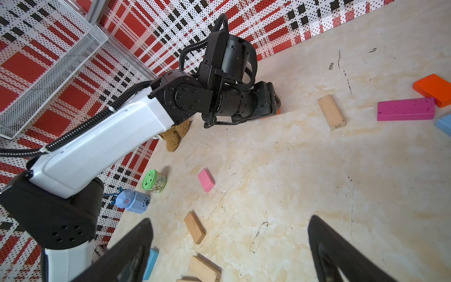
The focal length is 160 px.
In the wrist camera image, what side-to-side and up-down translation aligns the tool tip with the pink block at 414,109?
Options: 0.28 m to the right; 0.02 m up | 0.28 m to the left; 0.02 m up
0.28 m to the right; 0.02 m up
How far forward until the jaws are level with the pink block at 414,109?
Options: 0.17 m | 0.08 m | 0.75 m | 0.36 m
0.17 m
